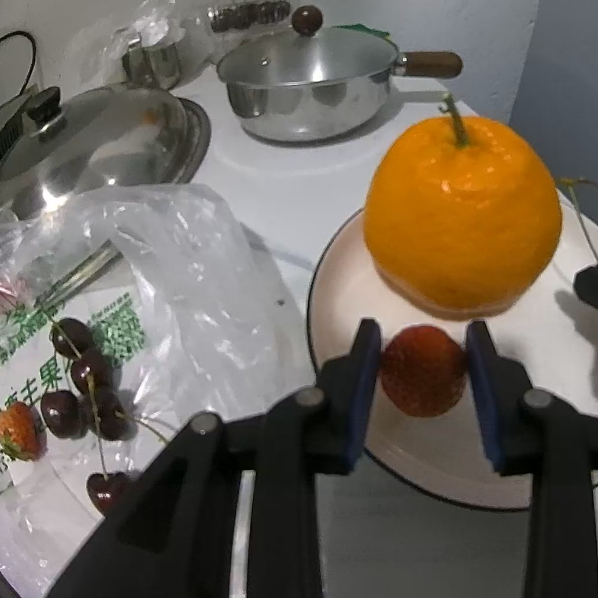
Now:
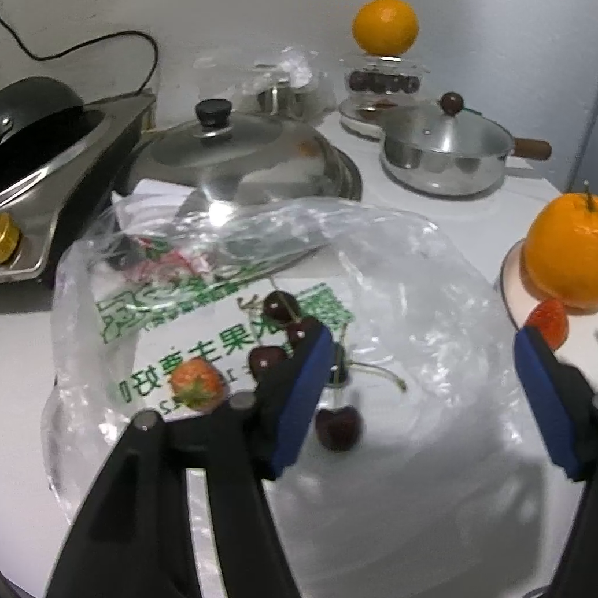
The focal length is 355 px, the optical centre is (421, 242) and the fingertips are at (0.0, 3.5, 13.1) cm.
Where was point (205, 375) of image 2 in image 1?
[11, 427]
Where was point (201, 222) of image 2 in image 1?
[7, 246]
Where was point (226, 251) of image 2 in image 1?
[32, 274]
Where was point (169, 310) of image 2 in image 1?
[6, 346]
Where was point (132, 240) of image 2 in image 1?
out of view
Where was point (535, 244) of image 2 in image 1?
[370, 216]
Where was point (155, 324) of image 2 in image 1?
[2, 362]
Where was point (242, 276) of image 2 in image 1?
[55, 296]
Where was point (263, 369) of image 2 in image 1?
[54, 419]
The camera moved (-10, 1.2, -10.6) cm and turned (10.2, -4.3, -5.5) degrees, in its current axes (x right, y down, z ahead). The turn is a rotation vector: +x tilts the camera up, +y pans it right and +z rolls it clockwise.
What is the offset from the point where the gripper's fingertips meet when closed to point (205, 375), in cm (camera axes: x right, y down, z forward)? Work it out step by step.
Same point in image 1: (11, 427)
Lens distortion: too large to triangulate
Depth ~ 16.8 cm
Right of the camera ~ -12.6 cm
Down from the camera ~ 7.7 cm
Offset = (right, down, depth) - fingertips = (-12.6, 7.7, 16.8) - (0.0, 3.5, 13.1) = (-12.6, 4.2, 3.7) cm
If I closed now, would that point be between the fingertips? no
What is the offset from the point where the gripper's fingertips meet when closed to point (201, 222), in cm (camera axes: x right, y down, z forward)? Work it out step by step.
Same point in image 1: (7, 246)
Lens distortion: too large to triangulate
Depth ~ 22.8 cm
Right of the camera ~ -16.4 cm
Down from the camera ~ -1.5 cm
Offset = (right, down, depth) - fingertips = (-16.4, -1.5, 22.8) - (0.0, 3.5, 13.1) = (-16.4, -5.0, 9.7) cm
If I closed now, would that point be between the fingertips? no
